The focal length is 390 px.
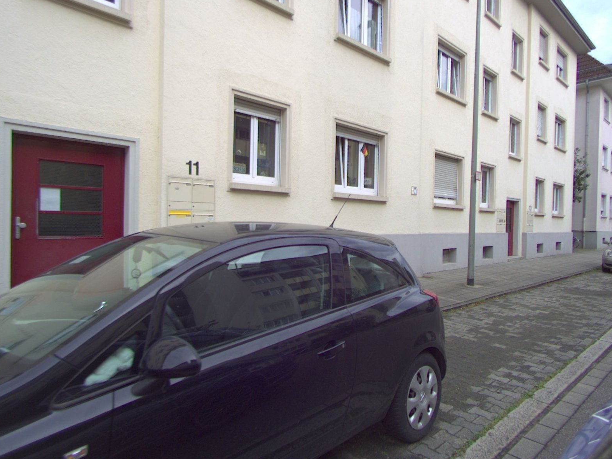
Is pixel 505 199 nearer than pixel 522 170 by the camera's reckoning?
Yes

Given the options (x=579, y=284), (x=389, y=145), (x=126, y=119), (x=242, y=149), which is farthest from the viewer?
(x=579, y=284)

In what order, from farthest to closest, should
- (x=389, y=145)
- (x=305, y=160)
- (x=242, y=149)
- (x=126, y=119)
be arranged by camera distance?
(x=389, y=145) → (x=305, y=160) → (x=242, y=149) → (x=126, y=119)

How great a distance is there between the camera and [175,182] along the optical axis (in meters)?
5.49

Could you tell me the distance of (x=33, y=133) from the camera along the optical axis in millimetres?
4538

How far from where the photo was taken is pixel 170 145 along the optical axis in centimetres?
544

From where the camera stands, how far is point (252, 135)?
261 inches

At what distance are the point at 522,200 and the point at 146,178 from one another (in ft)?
48.7

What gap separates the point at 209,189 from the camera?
5.87 meters

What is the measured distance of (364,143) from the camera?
8.59 m

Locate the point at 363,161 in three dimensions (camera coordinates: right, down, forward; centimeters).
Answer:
(129, -145, 863)

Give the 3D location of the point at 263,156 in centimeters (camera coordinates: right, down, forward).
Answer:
(-82, -133, 731)

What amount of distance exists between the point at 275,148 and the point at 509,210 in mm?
12825

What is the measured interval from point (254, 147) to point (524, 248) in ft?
43.9

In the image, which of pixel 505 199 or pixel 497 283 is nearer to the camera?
pixel 497 283

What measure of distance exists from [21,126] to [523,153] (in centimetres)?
1647

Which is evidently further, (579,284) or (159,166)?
(579,284)

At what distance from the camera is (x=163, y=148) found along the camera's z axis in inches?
212

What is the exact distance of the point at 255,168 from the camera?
7.03 m

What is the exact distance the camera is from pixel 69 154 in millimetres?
4834

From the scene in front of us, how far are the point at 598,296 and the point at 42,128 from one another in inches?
419

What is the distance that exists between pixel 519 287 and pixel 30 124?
966 centimetres

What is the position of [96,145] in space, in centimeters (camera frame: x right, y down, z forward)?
(-279, -108, 503)
